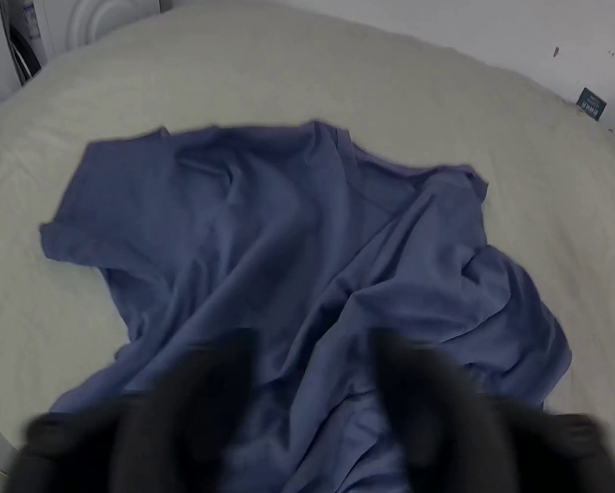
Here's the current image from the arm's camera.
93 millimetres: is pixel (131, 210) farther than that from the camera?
yes
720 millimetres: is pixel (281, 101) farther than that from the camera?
no
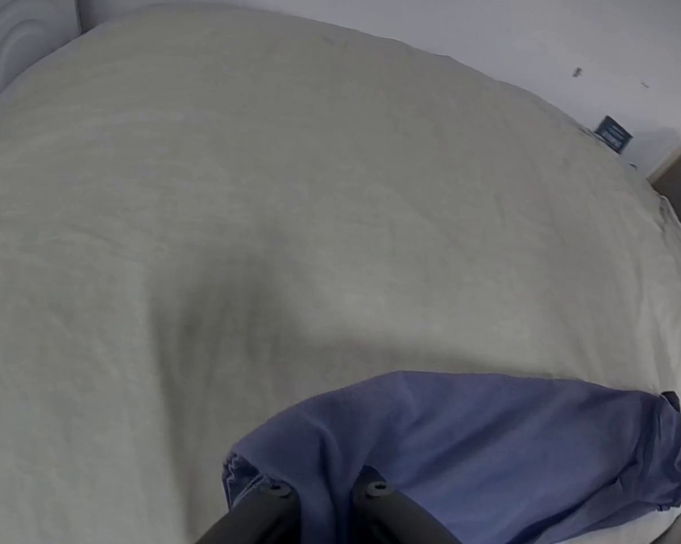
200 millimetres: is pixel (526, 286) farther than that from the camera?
yes
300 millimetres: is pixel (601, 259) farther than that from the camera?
yes
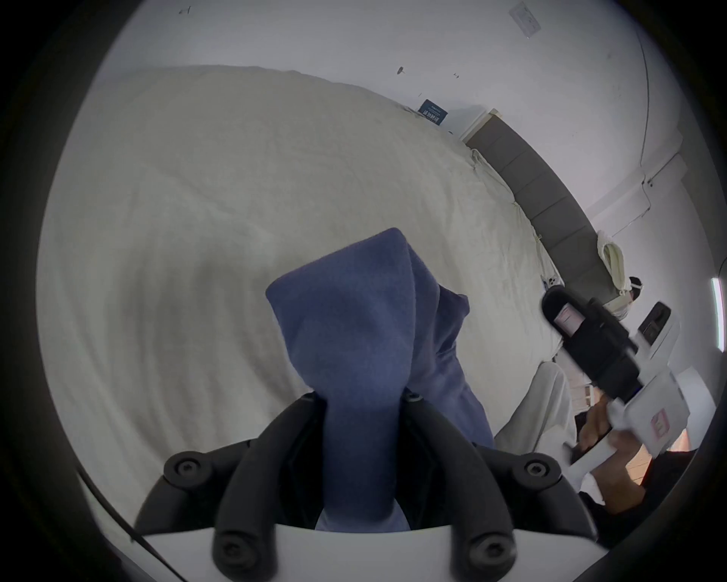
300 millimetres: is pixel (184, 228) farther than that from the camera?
no
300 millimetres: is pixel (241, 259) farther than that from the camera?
no
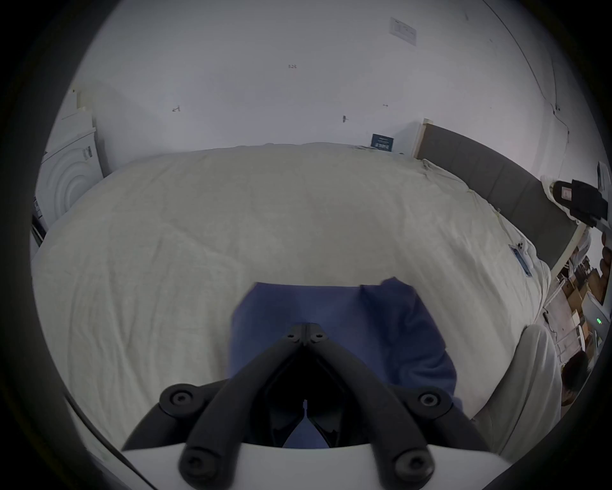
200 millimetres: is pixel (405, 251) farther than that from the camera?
yes
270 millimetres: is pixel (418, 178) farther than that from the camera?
yes
